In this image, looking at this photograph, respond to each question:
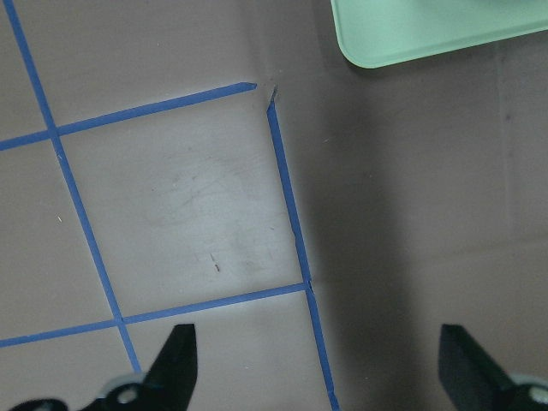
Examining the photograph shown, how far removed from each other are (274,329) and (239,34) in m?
0.344

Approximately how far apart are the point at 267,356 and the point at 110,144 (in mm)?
319

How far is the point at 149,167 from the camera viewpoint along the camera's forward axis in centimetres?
44.8

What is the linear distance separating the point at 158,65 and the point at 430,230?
35.3 cm

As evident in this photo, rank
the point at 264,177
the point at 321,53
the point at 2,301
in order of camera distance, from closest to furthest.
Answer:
the point at 321,53 < the point at 264,177 < the point at 2,301

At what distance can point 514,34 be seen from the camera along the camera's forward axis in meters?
0.404

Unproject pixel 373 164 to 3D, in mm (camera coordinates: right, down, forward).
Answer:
(109, -47, 443)

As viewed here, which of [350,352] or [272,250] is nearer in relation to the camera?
[272,250]

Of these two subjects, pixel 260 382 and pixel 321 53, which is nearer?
pixel 321 53

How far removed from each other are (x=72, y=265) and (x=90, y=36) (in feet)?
0.861

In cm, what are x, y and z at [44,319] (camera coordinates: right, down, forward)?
(-29.2, 14.2, 49.9)

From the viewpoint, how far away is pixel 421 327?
0.490 m

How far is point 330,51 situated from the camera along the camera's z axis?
415 millimetres

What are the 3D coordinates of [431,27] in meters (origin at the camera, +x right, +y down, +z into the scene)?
(0.158, -0.183, 0.404)

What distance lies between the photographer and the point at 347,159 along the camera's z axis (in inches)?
17.40

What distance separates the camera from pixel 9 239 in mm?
473

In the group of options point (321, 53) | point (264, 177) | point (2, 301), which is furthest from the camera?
point (2, 301)

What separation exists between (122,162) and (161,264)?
12.8 centimetres

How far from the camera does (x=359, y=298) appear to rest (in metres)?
0.483

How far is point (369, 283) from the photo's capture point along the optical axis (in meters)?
0.478

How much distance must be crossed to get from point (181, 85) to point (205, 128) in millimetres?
51

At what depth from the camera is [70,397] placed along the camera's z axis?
526 mm
